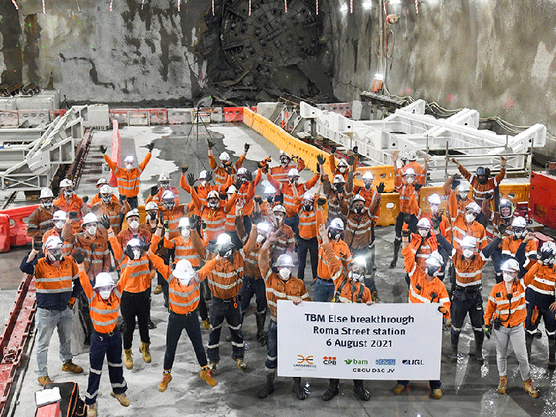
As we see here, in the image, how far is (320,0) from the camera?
39325mm

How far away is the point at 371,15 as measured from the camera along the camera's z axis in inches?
1298

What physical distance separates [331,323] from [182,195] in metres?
10.1

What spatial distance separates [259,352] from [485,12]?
722 inches

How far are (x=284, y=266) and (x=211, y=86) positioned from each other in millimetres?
32757

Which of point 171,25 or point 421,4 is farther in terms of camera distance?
point 171,25

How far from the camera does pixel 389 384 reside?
781 cm

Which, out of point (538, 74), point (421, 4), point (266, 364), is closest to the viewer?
point (266, 364)

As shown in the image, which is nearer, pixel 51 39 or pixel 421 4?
pixel 421 4

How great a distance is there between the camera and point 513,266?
23.2 ft

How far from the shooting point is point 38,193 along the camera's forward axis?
17.1m

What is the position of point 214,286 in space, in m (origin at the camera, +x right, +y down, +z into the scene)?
(-0.81, 0.99, 7.82)

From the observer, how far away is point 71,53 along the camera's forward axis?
36.7 meters

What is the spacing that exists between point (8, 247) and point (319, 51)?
30.7 meters

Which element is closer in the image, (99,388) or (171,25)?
(99,388)

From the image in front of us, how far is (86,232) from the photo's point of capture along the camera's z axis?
8862mm

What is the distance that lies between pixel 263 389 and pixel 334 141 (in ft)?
49.2

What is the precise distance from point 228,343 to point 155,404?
1.80 m

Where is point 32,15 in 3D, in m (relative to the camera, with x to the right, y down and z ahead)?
(-14.20, -11.18, 35.93)

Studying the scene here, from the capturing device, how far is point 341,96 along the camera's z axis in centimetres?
3895

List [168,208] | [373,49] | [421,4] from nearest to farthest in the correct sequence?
[168,208] < [421,4] < [373,49]

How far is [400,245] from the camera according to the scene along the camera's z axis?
12216mm

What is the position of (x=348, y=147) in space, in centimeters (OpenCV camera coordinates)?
(243, -208, 2080)
